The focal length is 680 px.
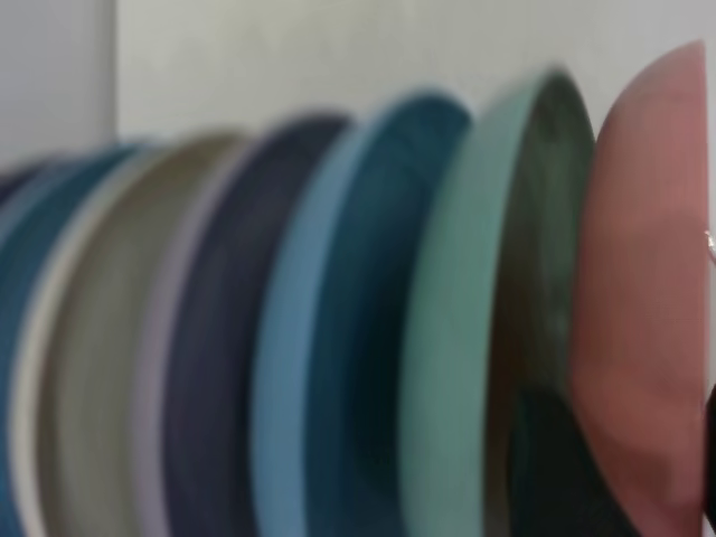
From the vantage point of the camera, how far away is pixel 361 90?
0.368 metres

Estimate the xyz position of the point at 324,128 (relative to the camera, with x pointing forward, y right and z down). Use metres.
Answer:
(0.217, -0.013, -0.047)

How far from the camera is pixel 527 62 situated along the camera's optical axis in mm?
332

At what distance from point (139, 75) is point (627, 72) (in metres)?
0.284

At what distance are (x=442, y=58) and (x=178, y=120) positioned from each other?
0.548 feet

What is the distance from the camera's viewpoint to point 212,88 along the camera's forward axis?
1.331 feet

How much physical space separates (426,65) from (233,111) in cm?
11.9

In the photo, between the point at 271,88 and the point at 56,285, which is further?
the point at 271,88

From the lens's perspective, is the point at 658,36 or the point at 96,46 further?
the point at 96,46

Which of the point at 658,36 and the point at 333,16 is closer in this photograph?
the point at 658,36

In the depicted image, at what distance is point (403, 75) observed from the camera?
35.9 cm

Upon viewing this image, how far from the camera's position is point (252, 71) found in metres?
0.394

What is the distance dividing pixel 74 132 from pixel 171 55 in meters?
0.082

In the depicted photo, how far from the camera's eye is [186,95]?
41.3 cm

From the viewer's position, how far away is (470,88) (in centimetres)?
34.5

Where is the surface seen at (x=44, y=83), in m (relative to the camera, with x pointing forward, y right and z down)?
(0.420, -0.195, -0.118)

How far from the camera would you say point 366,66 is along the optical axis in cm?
36.6

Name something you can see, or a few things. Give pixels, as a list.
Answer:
- pink plate (649,290)
